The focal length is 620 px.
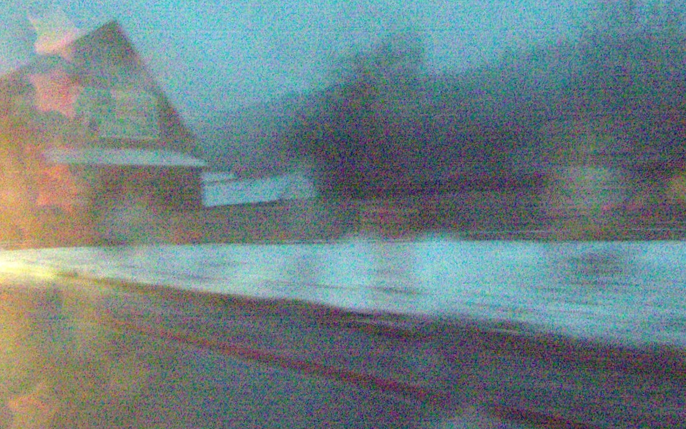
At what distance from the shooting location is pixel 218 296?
9.23 metres

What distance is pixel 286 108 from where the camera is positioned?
1168 inches

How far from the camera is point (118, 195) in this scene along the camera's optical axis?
1330 inches

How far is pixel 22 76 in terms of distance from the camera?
4107 cm

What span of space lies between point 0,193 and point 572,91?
33.5 metres

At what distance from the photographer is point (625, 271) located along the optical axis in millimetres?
8917

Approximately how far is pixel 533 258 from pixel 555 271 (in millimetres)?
2185

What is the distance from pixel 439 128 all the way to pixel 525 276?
24056mm

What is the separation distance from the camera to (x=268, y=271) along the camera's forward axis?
11269mm

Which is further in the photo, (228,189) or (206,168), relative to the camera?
(228,189)

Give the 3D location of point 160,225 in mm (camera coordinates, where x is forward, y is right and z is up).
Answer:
(27821, -8129, -468)

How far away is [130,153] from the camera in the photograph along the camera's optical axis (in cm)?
3414

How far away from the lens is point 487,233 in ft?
56.1

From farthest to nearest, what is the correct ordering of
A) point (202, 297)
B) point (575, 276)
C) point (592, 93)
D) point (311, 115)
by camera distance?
1. point (311, 115)
2. point (202, 297)
3. point (575, 276)
4. point (592, 93)

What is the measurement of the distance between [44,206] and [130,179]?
4343mm

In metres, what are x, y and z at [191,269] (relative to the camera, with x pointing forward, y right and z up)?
(12.40, -3.01, -1.06)

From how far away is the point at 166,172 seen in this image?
113ft

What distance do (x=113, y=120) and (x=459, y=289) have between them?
1184 inches

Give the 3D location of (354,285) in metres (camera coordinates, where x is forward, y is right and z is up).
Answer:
(9.03, 0.16, -0.99)

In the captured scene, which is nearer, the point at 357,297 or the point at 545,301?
the point at 545,301

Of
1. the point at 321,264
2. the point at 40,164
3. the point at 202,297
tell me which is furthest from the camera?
the point at 40,164

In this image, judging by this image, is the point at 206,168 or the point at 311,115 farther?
the point at 206,168

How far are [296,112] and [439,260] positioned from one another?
21.1m
